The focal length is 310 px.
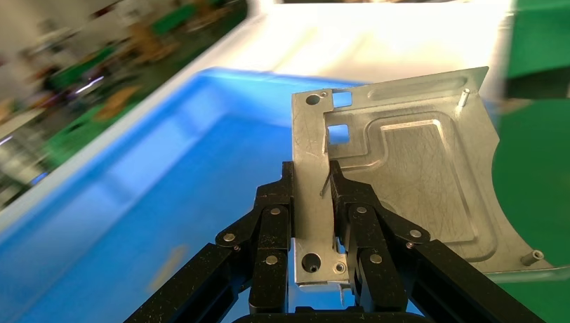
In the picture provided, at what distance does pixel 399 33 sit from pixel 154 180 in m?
0.466

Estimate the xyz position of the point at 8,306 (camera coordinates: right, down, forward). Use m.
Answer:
(-0.289, 0.152, 0.321)

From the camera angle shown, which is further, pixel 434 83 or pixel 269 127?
pixel 269 127

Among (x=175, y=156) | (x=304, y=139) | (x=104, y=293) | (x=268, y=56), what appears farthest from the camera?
(x=268, y=56)

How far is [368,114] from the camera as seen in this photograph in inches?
7.79

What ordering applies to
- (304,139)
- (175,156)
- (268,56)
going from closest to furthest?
(304,139) < (175,156) < (268,56)

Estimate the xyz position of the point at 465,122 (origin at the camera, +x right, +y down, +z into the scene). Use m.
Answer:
(0.111, -0.024, 0.185)

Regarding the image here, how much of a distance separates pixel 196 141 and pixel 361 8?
438 millimetres

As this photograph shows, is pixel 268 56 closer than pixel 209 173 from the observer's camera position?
No

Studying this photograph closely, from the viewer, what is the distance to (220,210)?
1.221ft

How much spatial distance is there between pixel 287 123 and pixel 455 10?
1.201 feet

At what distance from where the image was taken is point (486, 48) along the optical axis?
427 millimetres

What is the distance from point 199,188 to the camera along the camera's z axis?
0.403 meters

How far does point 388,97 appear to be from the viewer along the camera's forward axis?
19.5 cm

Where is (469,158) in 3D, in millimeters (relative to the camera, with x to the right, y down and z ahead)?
(108, -2, 175)

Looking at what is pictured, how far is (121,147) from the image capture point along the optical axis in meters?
0.382

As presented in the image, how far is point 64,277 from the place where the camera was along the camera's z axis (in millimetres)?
355

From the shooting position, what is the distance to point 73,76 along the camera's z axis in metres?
2.799

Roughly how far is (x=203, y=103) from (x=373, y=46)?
302mm

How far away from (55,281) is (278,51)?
0.509 metres

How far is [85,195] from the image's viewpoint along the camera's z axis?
1.182 feet

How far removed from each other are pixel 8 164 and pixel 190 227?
96.17 inches

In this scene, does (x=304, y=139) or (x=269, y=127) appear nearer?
(x=304, y=139)
